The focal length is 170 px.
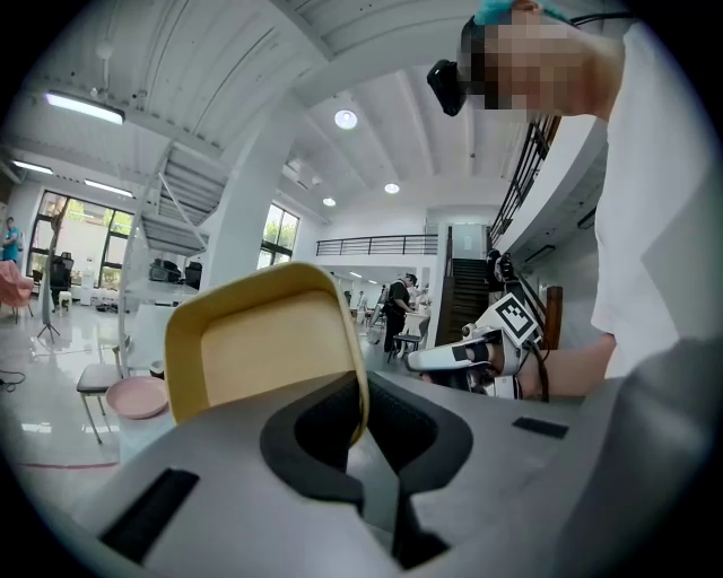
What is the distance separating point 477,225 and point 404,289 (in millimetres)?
5385

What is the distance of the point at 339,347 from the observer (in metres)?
0.124

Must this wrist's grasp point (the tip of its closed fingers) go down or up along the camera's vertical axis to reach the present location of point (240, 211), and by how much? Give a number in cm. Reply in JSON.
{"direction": "up", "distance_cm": 47.1}

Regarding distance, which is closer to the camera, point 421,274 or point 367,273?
point 421,274

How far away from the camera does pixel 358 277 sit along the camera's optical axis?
23.214 feet

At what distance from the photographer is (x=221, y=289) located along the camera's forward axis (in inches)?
4.83

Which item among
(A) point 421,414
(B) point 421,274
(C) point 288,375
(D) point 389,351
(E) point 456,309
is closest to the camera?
(A) point 421,414

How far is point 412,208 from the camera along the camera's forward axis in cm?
636.8

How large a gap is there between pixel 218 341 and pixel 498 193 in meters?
8.239

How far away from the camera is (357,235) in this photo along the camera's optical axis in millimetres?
7187

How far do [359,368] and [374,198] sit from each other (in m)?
8.014

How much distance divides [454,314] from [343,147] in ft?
20.606

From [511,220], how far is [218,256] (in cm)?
516.7

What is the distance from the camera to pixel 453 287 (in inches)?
76.50

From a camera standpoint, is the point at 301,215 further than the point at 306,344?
Yes

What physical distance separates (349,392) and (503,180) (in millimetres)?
8607

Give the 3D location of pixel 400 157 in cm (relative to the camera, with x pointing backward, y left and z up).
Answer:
(-536.9, -147.3, 491.1)

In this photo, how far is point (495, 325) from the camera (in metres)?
0.197

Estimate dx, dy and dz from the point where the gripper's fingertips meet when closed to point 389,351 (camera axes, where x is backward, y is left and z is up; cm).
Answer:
(-272.7, -48.1, -102.7)

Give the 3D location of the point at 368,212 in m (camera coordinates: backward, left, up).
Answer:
(-7.060, -0.348, 3.326)

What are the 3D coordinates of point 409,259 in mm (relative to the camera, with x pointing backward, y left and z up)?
(-6186, -1810, 1125)

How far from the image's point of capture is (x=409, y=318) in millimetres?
2691

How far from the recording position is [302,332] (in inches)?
5.11

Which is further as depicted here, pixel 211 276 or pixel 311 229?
pixel 311 229

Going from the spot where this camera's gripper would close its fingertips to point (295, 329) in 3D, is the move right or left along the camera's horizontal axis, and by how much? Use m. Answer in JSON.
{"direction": "left", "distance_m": 0.061}

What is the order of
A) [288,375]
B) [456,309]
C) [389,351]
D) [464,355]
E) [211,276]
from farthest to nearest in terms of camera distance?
[389,351] → [456,309] → [211,276] → [464,355] → [288,375]

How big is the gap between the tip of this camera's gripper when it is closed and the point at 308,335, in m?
0.055
